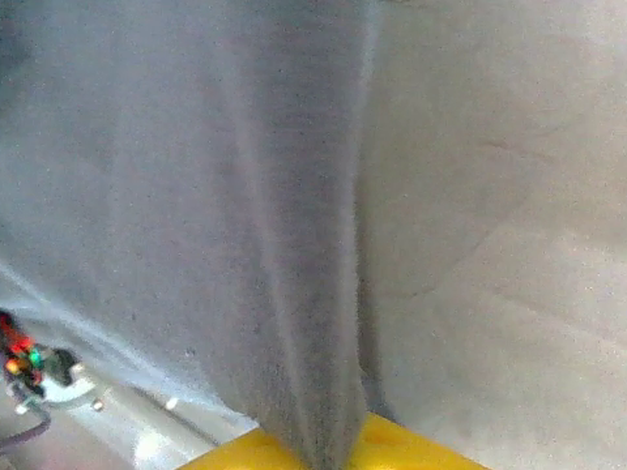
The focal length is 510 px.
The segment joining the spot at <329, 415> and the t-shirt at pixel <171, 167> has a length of 3.7in.
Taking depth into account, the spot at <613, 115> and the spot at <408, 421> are 4.4in apart.
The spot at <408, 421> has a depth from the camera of 6.6in.
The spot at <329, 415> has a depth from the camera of 3.3in.
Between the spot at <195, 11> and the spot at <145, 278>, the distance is 3.2in.
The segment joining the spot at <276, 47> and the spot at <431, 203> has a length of 2.1in.
